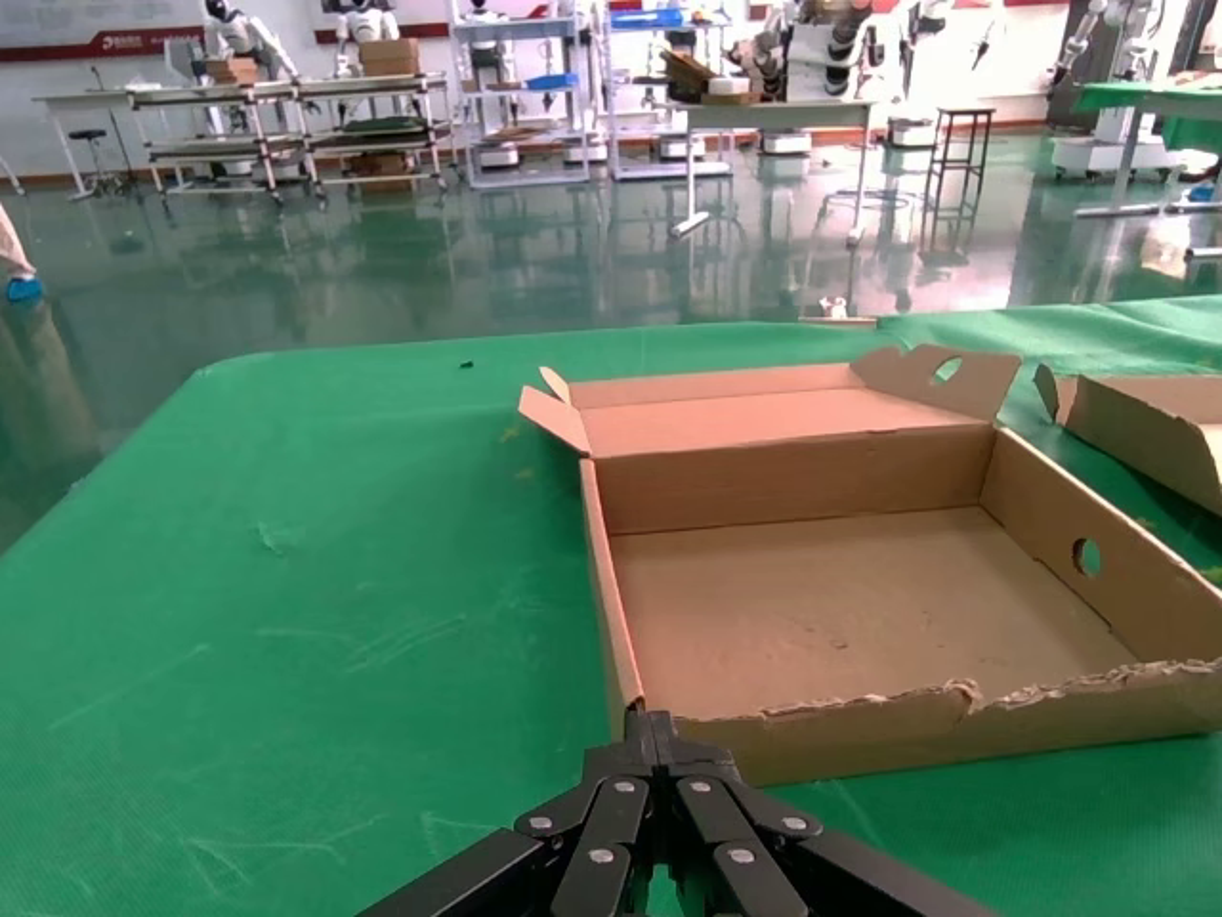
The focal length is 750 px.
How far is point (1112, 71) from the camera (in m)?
3.76
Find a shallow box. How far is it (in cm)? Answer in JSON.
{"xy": [850, 577], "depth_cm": 39.4}
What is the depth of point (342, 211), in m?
4.38
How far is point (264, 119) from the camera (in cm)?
452.1
